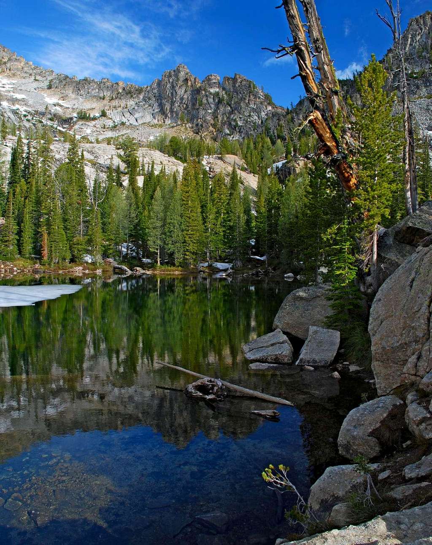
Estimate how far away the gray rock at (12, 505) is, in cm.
692.2
